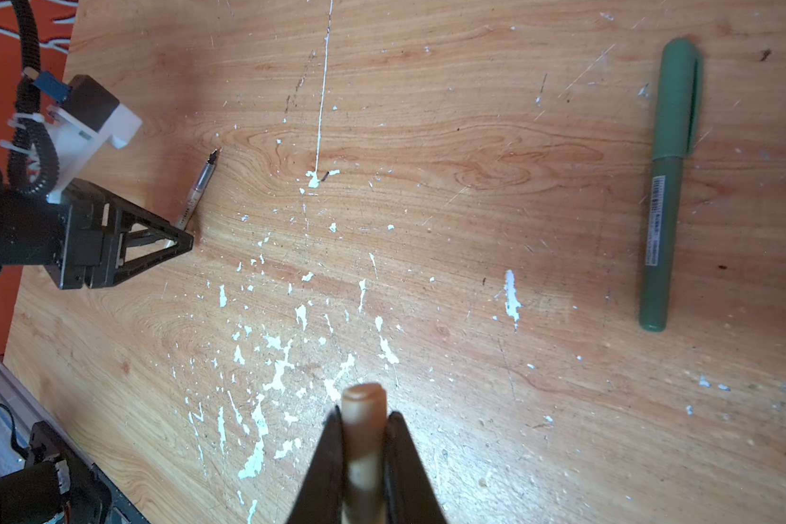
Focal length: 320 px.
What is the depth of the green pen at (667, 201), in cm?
15.2
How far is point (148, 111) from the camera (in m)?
0.41
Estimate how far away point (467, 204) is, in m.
0.21
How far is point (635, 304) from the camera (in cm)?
17.0
